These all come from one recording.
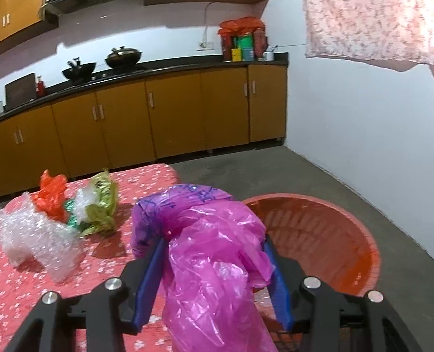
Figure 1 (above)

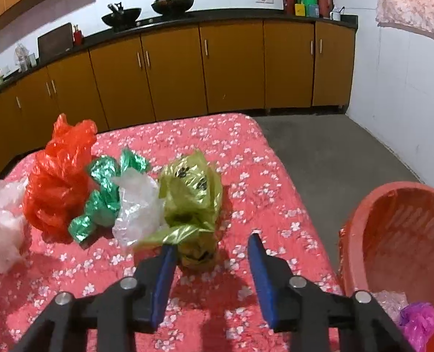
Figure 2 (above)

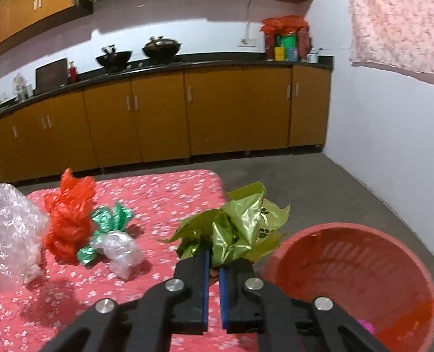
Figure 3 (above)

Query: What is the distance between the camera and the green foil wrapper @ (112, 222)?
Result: Depth: 12.4 inches.
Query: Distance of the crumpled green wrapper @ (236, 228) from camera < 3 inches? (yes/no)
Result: No.
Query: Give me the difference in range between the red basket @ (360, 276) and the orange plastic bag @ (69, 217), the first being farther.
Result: 1.9 inches more distance.
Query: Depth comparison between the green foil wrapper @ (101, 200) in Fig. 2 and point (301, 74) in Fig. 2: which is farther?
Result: Point (301, 74) in Fig. 2 sits farther back.
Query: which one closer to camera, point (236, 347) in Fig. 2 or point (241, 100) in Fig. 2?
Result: Pretty sure it's point (236, 347) in Fig. 2.
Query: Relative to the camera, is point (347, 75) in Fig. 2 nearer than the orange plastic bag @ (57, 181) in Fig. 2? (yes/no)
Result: No.
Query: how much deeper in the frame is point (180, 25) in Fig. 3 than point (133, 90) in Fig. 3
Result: By about 10.9 inches.
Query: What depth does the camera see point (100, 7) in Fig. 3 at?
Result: Roughly 57.8 inches from the viewpoint.
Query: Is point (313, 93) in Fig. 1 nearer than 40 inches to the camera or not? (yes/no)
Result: No.
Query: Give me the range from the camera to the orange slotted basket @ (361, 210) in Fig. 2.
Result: Its depth is about 7.7 inches.
